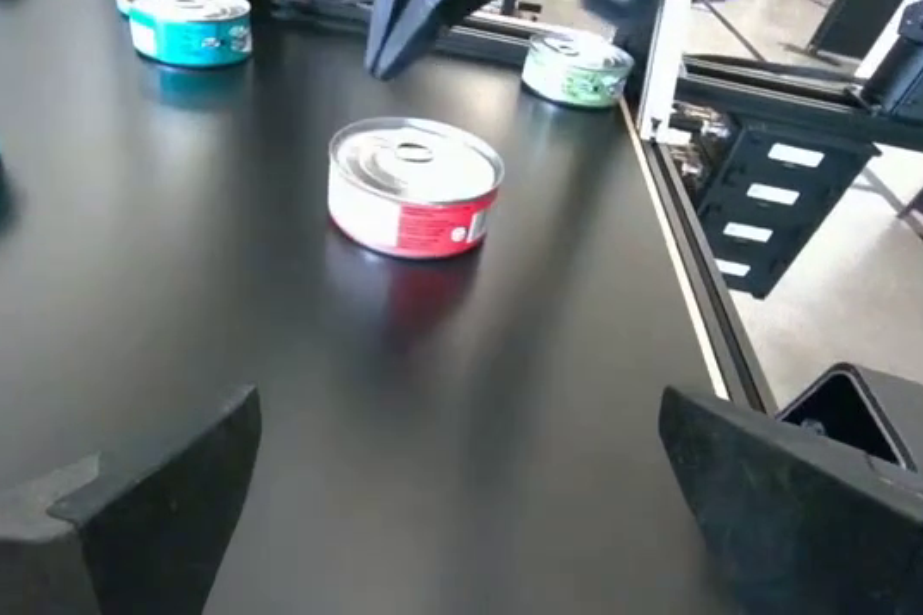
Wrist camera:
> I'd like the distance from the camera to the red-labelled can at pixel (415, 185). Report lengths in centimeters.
25.2 cm.
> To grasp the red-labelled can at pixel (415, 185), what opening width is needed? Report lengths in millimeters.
79 mm.
